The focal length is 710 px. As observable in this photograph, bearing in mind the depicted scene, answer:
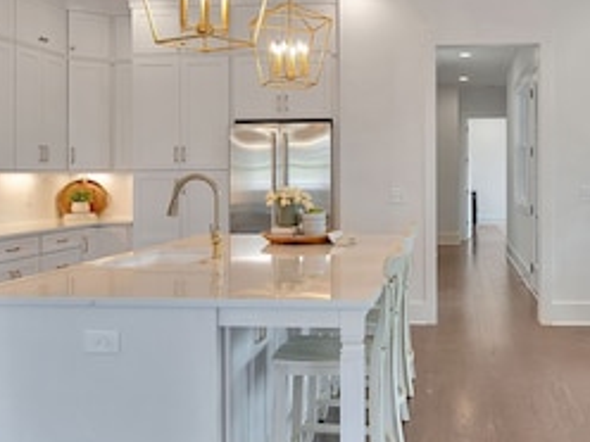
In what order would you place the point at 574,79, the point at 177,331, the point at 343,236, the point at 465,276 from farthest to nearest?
the point at 465,276, the point at 574,79, the point at 343,236, the point at 177,331

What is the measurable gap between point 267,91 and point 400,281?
10.2 feet

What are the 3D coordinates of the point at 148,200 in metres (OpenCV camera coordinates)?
(-1.21, -0.20, 6.48)

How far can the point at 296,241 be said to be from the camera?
4010mm

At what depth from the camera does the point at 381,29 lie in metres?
5.87

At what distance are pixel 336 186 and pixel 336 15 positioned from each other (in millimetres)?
1454

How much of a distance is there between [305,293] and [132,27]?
4807 millimetres

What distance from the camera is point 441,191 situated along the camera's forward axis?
11939 mm

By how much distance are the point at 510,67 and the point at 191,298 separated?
813 centimetres

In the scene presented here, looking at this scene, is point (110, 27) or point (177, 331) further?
point (110, 27)

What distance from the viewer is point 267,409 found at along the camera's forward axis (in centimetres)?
310

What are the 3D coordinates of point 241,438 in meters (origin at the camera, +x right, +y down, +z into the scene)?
(-0.17, 0.80, 2.76)

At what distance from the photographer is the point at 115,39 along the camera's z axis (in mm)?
6659

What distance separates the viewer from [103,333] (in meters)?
2.57

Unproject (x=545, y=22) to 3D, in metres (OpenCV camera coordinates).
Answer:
(2.11, -1.67, 5.58)

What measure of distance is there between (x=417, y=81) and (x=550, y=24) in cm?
122

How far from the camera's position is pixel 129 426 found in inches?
101

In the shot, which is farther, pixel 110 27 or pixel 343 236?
pixel 110 27

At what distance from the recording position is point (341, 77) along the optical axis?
19.5 ft

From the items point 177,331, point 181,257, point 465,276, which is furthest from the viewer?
point 465,276

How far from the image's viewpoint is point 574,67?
18.2 ft

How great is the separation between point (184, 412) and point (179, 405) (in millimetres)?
29

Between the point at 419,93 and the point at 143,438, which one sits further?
the point at 419,93
